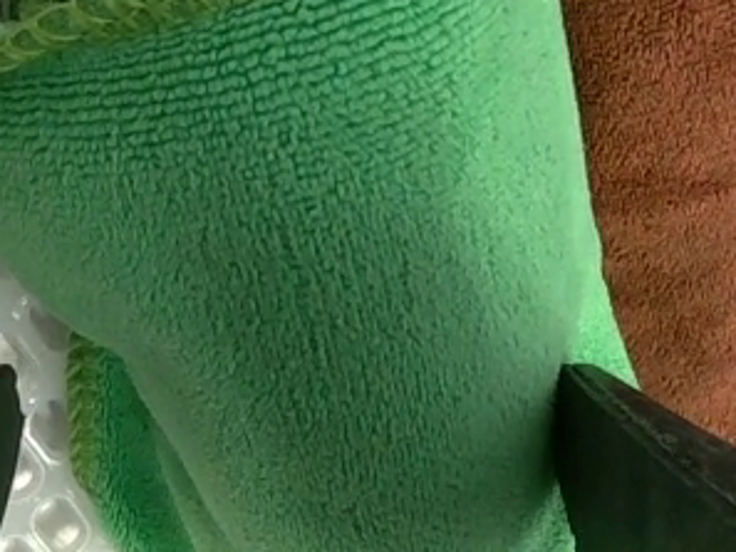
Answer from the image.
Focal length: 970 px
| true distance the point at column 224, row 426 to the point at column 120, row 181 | 3 centimetres |
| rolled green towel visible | yes |
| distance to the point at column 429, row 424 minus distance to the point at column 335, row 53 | 2 centimetres |
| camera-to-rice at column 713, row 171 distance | can't see any rice |
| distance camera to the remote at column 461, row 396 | can't see any remote |
